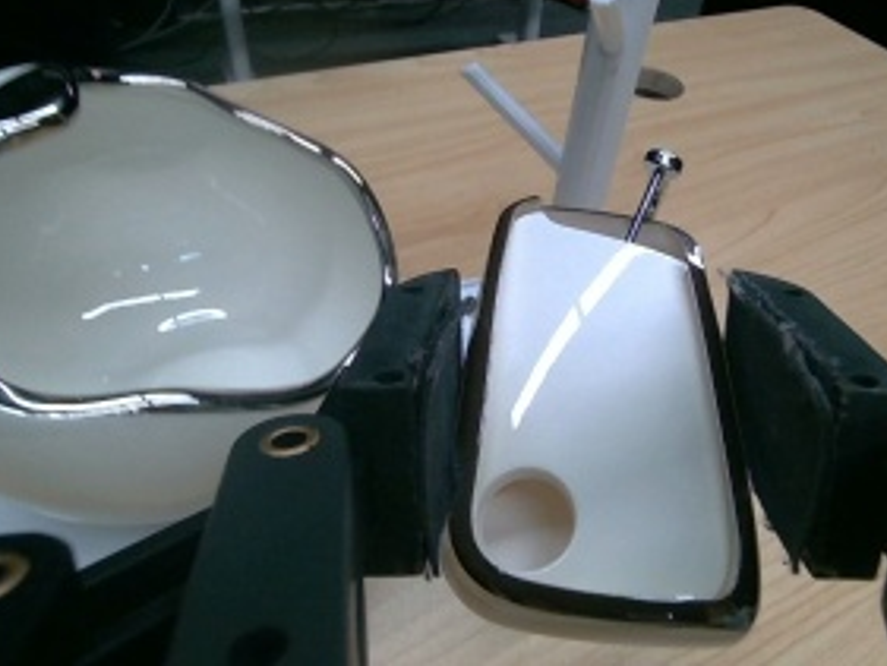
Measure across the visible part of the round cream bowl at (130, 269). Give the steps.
Real size: about 12.9 cm
Edge pixels: (4, 493), (205, 92)
Size in the image = sqrt((205 - 4)^2 + (493 - 92)^2) = 449 px
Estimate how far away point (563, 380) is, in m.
0.094
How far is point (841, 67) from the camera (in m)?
0.552
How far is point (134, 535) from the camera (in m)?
0.209
